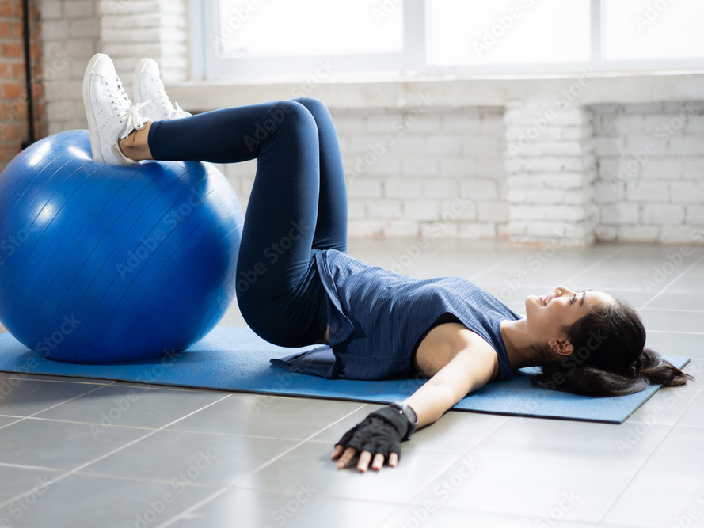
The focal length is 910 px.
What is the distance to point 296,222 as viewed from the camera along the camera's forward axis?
2.46 meters

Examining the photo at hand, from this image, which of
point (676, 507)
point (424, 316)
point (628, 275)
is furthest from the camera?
point (628, 275)

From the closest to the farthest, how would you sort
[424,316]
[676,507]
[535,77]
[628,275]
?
[676,507], [424,316], [628,275], [535,77]

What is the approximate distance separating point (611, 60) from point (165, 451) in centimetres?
370

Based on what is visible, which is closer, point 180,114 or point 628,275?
point 180,114

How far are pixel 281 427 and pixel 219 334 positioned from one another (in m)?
1.05

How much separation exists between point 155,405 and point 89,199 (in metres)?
0.60

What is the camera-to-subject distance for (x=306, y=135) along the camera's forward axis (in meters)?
2.49

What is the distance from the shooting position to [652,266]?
4224 mm

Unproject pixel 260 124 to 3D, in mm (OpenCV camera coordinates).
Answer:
(-247, -375, 2457)

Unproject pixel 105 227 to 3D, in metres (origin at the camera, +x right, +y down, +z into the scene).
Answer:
(-0.67, -0.10, 2.49)

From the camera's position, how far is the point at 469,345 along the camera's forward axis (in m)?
2.25

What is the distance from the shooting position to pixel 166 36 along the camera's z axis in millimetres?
5407

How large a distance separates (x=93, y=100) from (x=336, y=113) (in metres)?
3.00

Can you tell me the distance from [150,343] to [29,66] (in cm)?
359

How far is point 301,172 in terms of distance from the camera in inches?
97.2

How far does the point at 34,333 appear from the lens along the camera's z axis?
103 inches

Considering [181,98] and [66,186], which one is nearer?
[66,186]

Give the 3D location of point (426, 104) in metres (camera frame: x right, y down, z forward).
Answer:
(0.40, -0.87, 4.98)

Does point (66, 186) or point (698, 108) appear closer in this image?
point (66, 186)

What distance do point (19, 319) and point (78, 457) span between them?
2.49 feet

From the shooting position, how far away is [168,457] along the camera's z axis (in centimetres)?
196

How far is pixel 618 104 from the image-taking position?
4826mm
